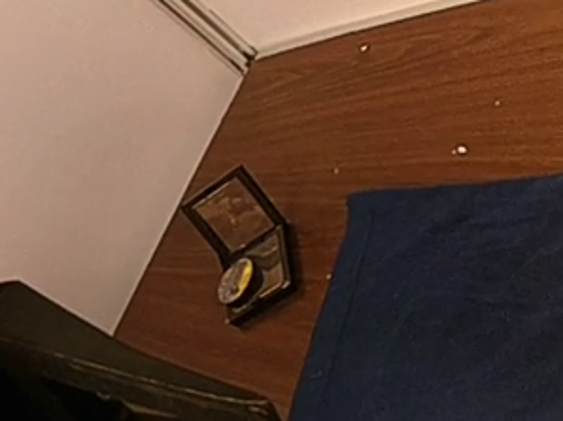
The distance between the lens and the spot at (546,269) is 371 millimetres.
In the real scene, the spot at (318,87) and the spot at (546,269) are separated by 360 millimetres, point to point.
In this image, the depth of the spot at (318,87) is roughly 667 millimetres.
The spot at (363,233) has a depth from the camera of 496 millimetres.
